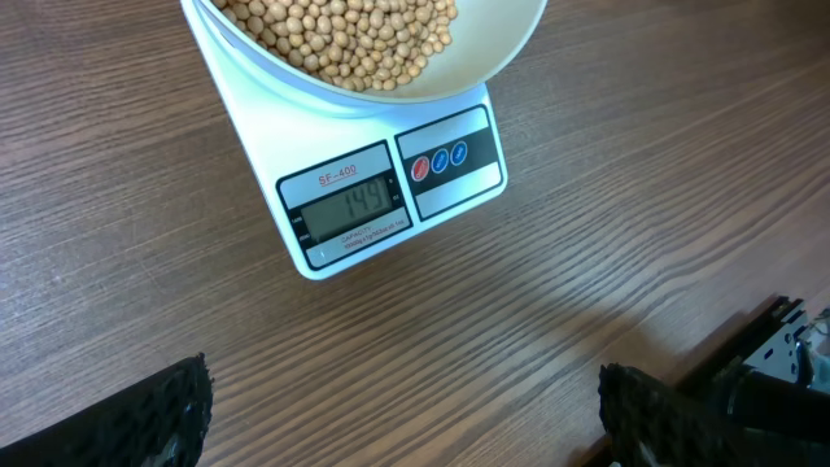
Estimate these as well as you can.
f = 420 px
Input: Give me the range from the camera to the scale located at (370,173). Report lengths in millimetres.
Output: 243 millimetres.
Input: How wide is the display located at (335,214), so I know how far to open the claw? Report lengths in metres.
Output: 0.021 metres.
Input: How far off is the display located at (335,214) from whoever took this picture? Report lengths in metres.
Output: 0.238 metres.
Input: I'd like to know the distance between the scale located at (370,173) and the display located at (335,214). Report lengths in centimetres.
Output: 3.1 centimetres.
